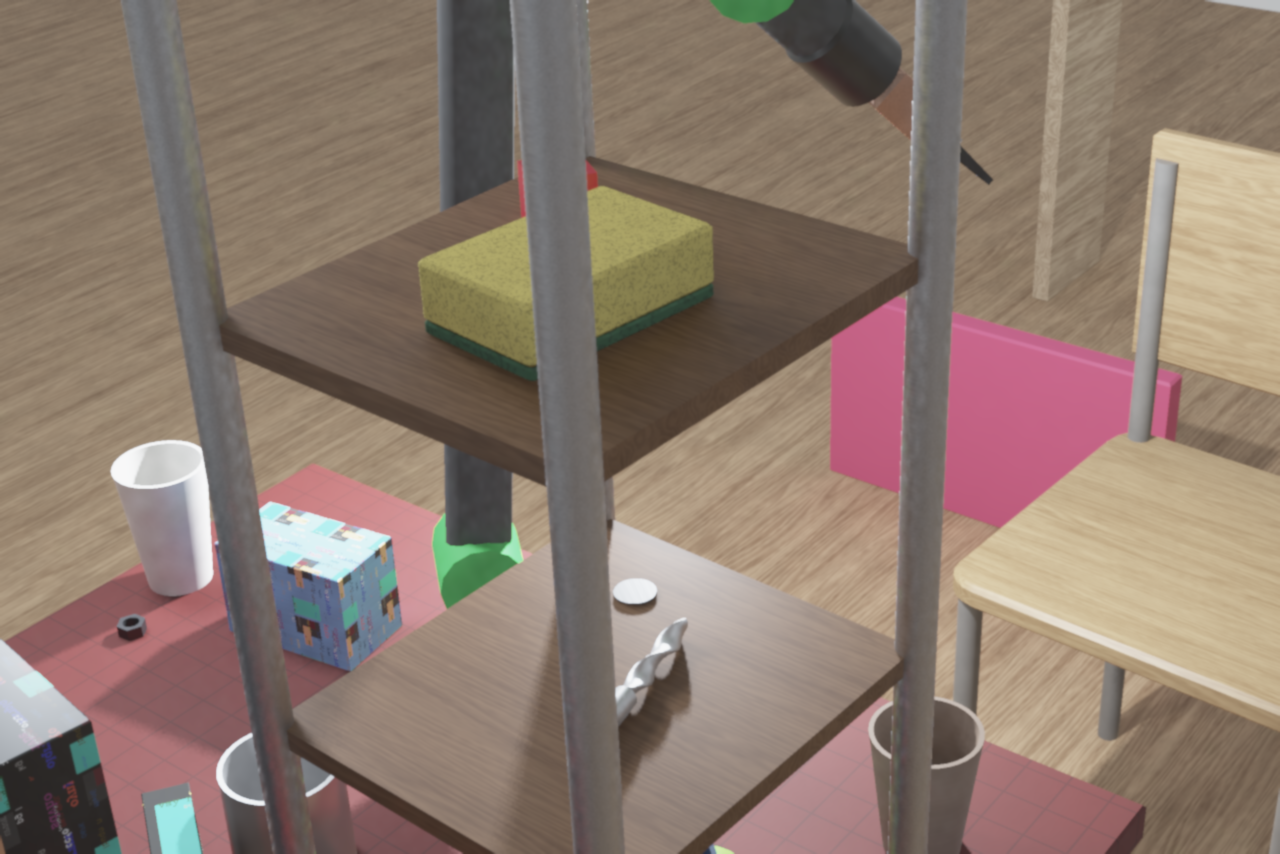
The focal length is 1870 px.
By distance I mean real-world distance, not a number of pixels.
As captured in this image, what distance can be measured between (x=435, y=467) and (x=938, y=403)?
2.36 metres

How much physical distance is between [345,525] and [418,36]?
410.5 cm

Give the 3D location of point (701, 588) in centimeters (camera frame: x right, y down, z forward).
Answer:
(3.4, 8.9, 103.7)

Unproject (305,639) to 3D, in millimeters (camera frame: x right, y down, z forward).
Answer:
(-249, 158, 1393)

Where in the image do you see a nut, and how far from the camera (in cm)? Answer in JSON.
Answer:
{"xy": [131, 627], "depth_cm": 142.7}

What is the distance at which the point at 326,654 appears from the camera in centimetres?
138.8

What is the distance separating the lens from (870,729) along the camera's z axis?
115.9 cm

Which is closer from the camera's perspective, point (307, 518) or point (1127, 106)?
point (307, 518)

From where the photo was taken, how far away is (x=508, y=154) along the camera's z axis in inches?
44.83

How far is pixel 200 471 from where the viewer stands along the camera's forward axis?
144.2 centimetres

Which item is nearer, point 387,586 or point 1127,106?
point 387,586

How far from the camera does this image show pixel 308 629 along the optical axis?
1.39 meters

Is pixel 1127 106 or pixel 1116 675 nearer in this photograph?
pixel 1116 675

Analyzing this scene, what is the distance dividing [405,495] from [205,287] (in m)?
2.33

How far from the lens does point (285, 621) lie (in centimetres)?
139.5

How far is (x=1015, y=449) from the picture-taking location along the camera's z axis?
2.88 meters

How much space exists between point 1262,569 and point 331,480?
1.03 metres

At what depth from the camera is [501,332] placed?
2.536 ft

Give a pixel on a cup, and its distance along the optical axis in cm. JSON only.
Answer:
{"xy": [167, 514], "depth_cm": 143.5}
